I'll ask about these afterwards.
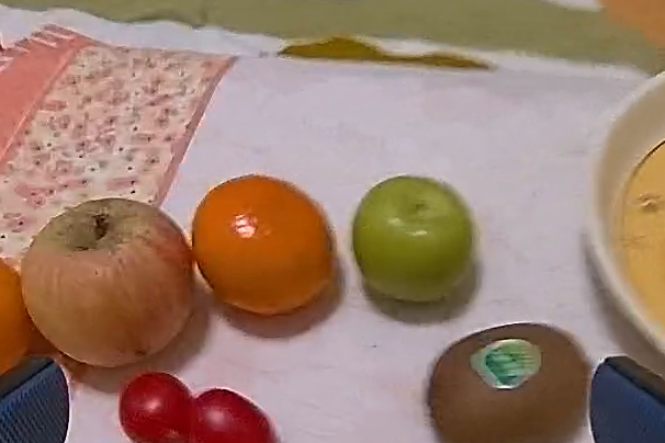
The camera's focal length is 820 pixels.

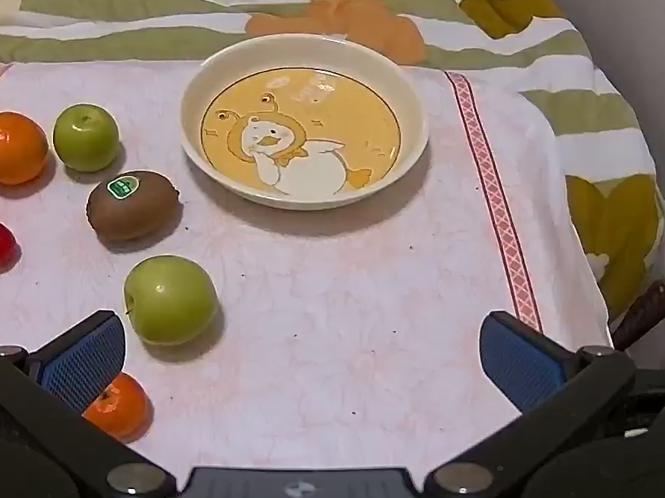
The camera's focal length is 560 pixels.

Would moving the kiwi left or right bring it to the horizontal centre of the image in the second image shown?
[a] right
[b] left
a
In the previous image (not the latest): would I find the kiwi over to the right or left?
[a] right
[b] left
a
